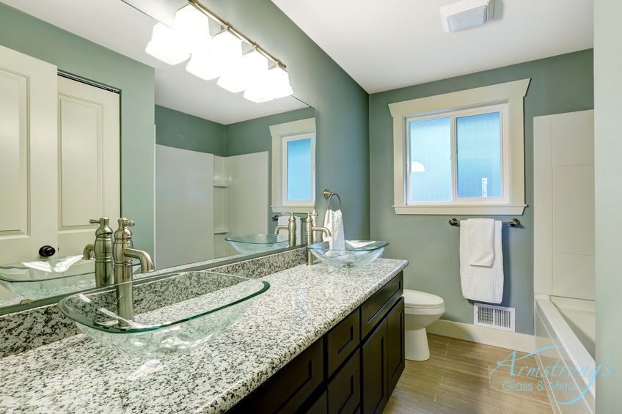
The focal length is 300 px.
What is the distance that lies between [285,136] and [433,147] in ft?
5.48

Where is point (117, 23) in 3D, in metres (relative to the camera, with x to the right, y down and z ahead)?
(-0.62, -0.59, 0.95)

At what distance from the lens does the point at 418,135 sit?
2.88 metres

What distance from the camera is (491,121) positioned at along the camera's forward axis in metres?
2.56

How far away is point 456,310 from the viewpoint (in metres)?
2.63

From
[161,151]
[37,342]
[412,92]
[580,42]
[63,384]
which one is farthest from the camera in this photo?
[412,92]

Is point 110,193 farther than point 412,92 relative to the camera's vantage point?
No

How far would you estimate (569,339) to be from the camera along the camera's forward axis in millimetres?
1507

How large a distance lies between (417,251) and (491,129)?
124cm

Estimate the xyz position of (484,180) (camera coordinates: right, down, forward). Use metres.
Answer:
(1.50, -0.23, 2.58)

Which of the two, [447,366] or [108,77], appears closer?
[108,77]

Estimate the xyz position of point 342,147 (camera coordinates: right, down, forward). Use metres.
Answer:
(0.26, -0.49, 2.47)

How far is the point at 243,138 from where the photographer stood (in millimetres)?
1450

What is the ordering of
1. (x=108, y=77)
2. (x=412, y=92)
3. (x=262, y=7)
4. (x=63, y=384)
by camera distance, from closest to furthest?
1. (x=63, y=384)
2. (x=108, y=77)
3. (x=262, y=7)
4. (x=412, y=92)

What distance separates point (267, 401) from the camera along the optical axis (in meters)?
0.68

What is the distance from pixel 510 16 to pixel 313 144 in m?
1.44

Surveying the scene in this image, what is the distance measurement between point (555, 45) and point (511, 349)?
2.34 m

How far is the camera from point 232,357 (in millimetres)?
699

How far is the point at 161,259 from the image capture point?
1.11 metres

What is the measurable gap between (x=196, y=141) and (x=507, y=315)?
2678 millimetres

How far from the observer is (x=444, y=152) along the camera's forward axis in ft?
9.01

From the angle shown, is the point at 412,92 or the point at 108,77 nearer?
the point at 108,77

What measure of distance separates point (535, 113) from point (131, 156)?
2.78 m
